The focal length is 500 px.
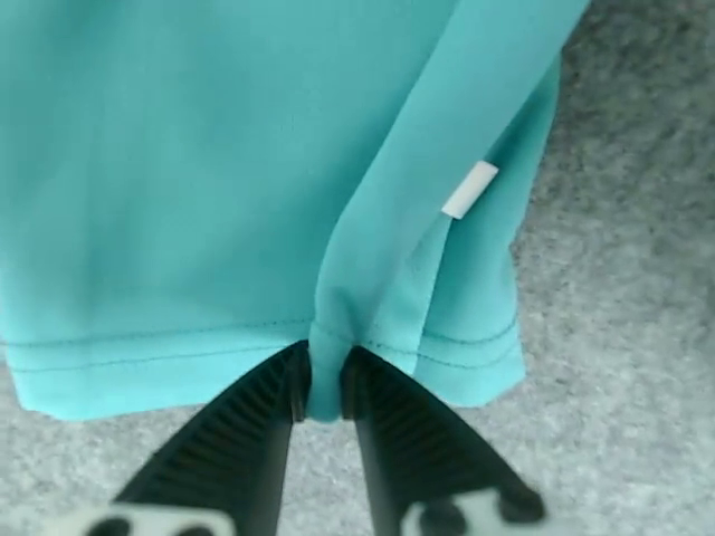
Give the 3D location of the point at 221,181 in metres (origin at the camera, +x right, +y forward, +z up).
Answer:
(-0.032, 0.120, 0.021)

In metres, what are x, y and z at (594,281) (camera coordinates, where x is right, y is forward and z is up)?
(0.065, 0.137, -0.003)

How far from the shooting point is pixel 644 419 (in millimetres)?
153

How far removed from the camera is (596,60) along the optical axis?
116 mm

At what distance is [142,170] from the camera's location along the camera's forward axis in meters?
0.119

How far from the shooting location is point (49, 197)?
0.118 m

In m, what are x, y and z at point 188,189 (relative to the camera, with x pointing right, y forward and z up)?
(-0.040, 0.121, 0.019)

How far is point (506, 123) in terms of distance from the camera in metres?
0.112

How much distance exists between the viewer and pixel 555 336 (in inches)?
5.64

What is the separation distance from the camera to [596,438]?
0.511ft

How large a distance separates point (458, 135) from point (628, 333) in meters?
0.078

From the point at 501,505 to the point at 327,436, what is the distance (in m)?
0.089

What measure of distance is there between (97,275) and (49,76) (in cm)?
4.6

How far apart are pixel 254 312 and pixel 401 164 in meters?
0.054

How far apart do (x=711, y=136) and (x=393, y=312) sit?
0.288 feet

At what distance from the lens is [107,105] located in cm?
11.3

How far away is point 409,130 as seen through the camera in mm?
114

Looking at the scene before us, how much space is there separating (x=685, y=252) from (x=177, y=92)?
133 millimetres

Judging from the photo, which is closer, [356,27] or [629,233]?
[356,27]
